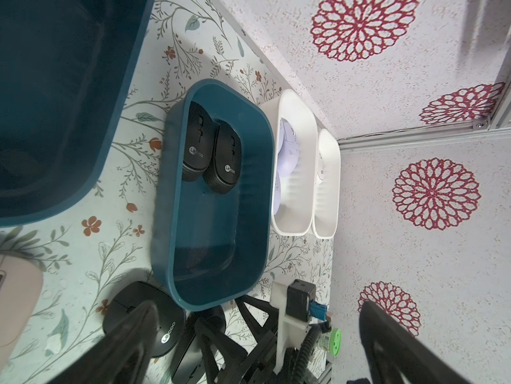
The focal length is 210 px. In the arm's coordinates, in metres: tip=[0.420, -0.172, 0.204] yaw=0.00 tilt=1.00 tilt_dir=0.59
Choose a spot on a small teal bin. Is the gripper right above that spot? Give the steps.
Small teal bin: at (211, 231)
Spot straight below the gripper: (261, 311)
Gap right in the image ≈ 0.130 m (measured in the arm's xy plane; from this camera angle, the point appears left of the landing spot)
Gap up in the image ≈ -0.002 m
Image right, in the arm's axes = (cos(yaw), sin(yaw)) = (cos(0.00), sin(0.00)) = (1.000, 0.000)
Image up, in the arm's axes = (-sin(yaw), cos(yaw)) = (0.000, 1.000)
Move = gap right × image right + gap up × image up = 0.130 × (1.000, 0.000) + (-0.002) × (0.000, 1.000) = (0.130, -0.002) m
Goal = tip + move = (0.420, -0.172) + (0.130, -0.002) = (0.550, -0.174) m
Distance to move = √(0.130² + (-0.002)²) = 0.130 m
Lined up (within 0.02 m)? 0.130 ≥ 0.02, so no
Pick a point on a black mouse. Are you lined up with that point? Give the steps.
Black mouse: at (139, 292)
Spot straight below the gripper: (261, 311)
Gap right in the image ≈ 0.026 m (measured in the arm's xy plane; from this camera angle, the point appears left of the landing spot)
Gap up in the image ≈ -0.049 m (measured in the arm's xy plane; from this camera angle, the point appears above the landing spot)
Image right, in the arm's axes = (cos(yaw), sin(yaw)) = (cos(0.00), sin(0.00)) = (1.000, 0.000)
Image up, in the arm's axes = (-sin(yaw), cos(yaw)) = (0.000, 1.000)
Move = gap right × image right + gap up × image up = 0.026 × (1.000, 0.000) + (-0.049) × (0.000, 1.000) = (0.026, -0.049) m
Goal = tip + move = (0.420, -0.172) + (0.026, -0.049) = (0.446, -0.221) m
Distance to move = √(0.026² + (-0.049)²) = 0.055 m
Lined up (within 0.02 m)? 0.055 ≥ 0.02, so no
